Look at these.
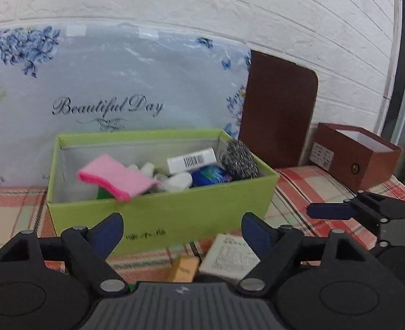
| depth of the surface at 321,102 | 552 mm |
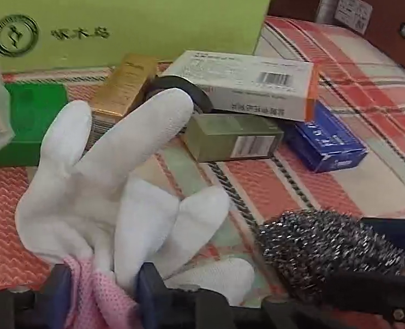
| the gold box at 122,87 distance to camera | 248 mm |
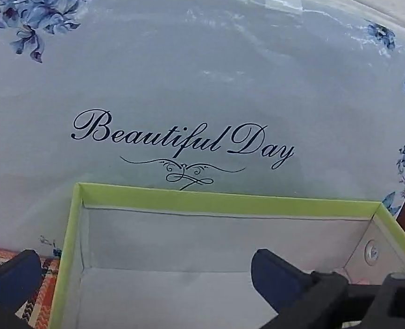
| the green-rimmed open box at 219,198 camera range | 268 mm |
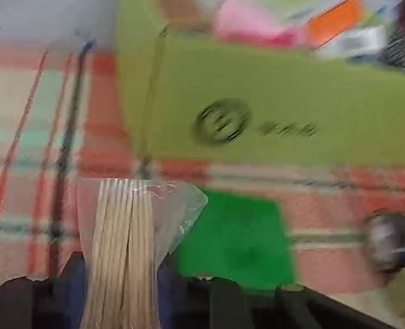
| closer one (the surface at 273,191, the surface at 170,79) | the surface at 170,79 |
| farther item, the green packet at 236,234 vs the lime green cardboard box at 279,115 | the lime green cardboard box |
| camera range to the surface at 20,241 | 186 mm |
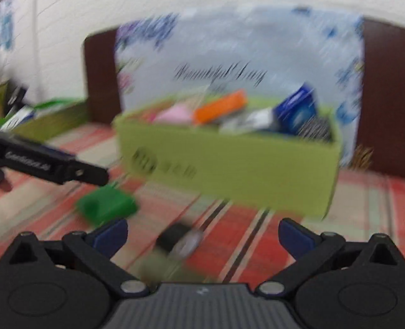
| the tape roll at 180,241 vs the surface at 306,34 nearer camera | the tape roll at 180,241 |
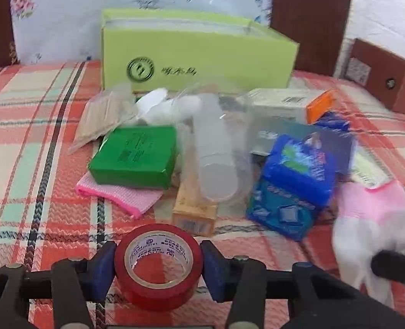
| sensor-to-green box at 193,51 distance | 347 mm |
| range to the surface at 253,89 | 414 mm |
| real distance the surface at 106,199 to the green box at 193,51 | 226 mm |
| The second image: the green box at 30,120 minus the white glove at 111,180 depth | 61 mm |
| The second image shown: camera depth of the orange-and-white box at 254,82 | 277 mm |
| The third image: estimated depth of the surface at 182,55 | 231 mm |
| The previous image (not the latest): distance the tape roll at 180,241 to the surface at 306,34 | 326 mm |
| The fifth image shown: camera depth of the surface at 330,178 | 202 mm |
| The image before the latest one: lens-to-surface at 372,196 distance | 253 mm |
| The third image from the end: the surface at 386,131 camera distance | 303 mm |
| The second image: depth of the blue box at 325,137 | 293 mm |
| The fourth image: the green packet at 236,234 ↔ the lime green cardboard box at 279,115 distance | 92 mm |
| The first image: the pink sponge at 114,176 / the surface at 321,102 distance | 544 mm |
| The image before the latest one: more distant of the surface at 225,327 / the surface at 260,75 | the surface at 260,75 |
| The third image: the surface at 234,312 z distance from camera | 280 mm |
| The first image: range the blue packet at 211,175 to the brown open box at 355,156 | 378 mm |
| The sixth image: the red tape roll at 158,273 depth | 164 mm |
